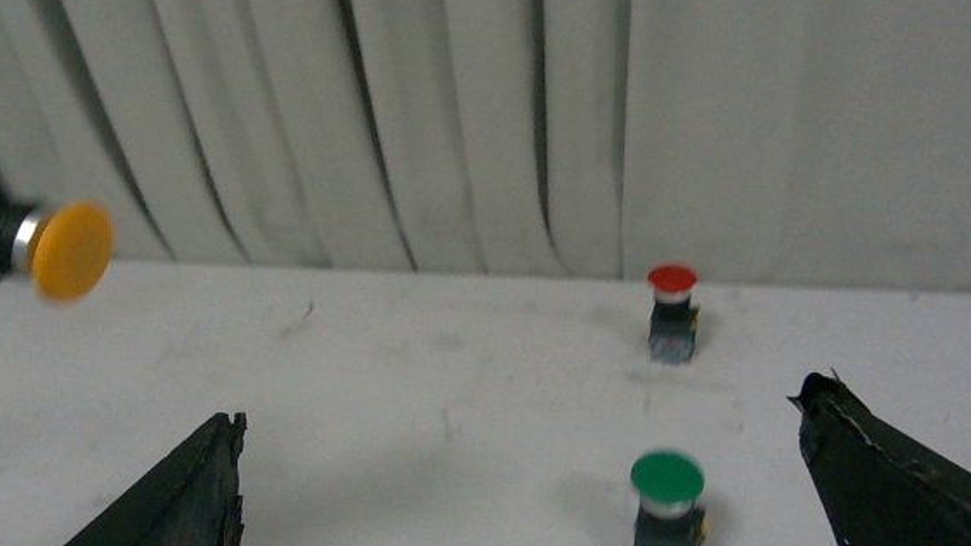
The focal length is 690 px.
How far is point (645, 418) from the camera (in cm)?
51.6
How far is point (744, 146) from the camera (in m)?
0.564
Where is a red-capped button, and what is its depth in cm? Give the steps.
Pixel: (670, 278)
Edges: (649, 279), (696, 279)
Span in pixels = 696 - 649 = 47 px
True span ≈ 3.5 cm
Distance = focal length × true span / span in pixels = 690 × 3.5 / 47 = 51.4 cm
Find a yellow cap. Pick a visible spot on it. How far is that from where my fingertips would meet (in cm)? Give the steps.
Where the fingertips would meet: pixel (492, 416), depth ≈ 10.0 cm
Yellow cap: pixel (73, 245), depth ≈ 24.0 cm
Ahead = object depth - fingertip depth = 24.0 - 10.0 = 14.0 cm
Right of the fingertips ≈ -13.5 cm
Down from the fingertips ≈ -2.8 cm
Distance = √(ahead² + right² + down²) = √(14.0² + (-13.5)² + (-2.8)²) = 19.6 cm
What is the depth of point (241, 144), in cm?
75.0
